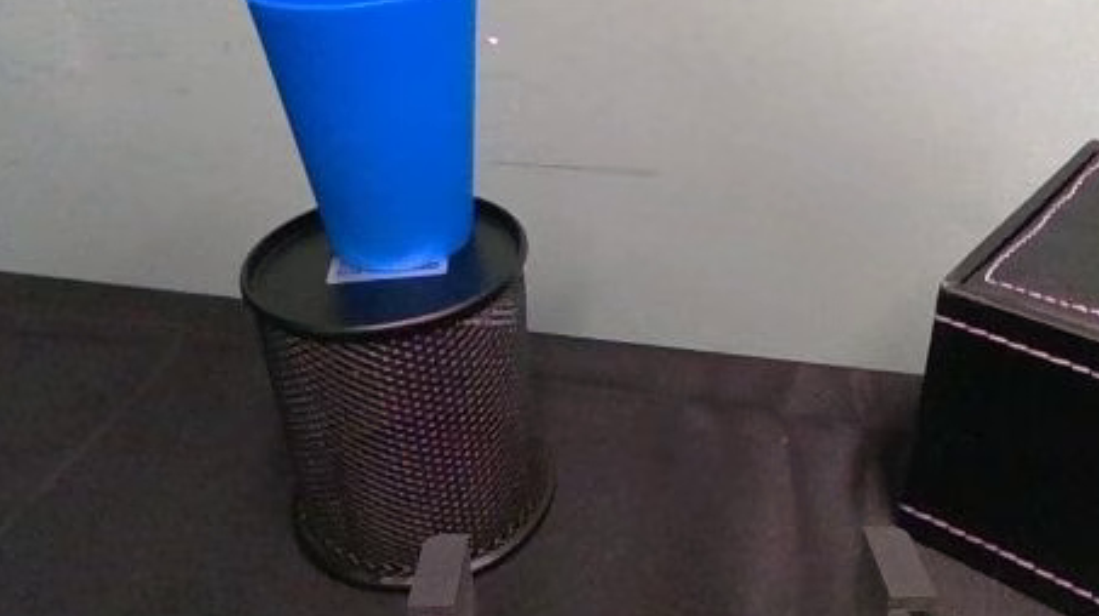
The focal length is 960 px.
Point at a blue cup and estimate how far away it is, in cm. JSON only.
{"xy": [367, 30], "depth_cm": 23.5}
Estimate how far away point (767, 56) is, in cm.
59.1
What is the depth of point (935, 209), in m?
0.611
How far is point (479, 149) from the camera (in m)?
0.681
